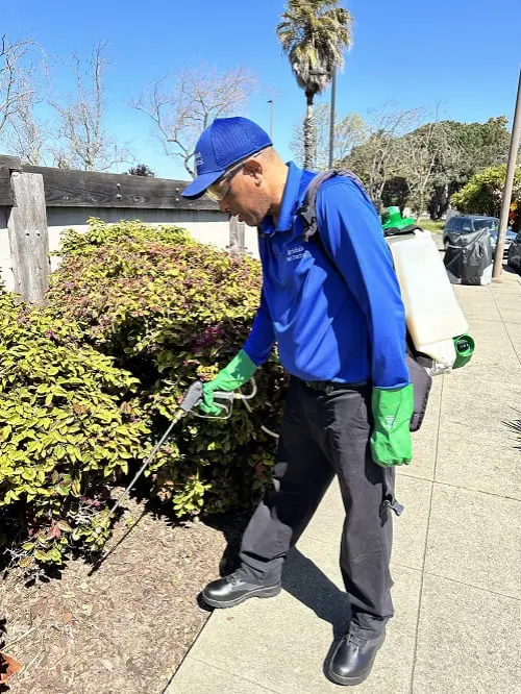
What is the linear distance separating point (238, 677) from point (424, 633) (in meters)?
0.80

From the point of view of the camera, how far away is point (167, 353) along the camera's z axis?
277 centimetres

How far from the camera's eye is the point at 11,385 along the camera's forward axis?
2.45 meters

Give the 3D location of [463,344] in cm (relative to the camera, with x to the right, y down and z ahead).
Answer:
(77, -1, 207)

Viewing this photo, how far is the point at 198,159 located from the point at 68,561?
6.43 ft

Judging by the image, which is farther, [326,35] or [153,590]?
[326,35]

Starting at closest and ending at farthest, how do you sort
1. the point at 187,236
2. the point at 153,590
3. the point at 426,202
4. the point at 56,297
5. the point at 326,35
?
the point at 153,590 → the point at 56,297 → the point at 187,236 → the point at 326,35 → the point at 426,202

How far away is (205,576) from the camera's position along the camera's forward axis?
2629 millimetres

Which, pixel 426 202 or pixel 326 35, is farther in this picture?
pixel 426 202

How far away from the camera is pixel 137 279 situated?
129 inches

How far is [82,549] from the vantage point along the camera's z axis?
2.63m

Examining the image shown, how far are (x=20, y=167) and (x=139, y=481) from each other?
6.95 feet

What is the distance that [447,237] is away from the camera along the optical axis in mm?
21141

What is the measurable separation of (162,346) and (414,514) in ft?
5.66

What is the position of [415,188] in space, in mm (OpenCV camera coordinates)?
(12890, -13237, 45625)

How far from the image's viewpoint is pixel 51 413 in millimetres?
2318

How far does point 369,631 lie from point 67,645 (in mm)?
1206

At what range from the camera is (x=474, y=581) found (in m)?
2.58

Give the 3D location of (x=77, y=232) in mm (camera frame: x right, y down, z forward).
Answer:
(-1368, -854, 4098)

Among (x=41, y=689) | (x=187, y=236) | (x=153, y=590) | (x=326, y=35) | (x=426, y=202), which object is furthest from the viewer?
(x=426, y=202)

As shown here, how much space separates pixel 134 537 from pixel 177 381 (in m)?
0.86

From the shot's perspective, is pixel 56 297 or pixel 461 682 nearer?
pixel 461 682

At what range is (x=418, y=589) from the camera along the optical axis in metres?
2.54
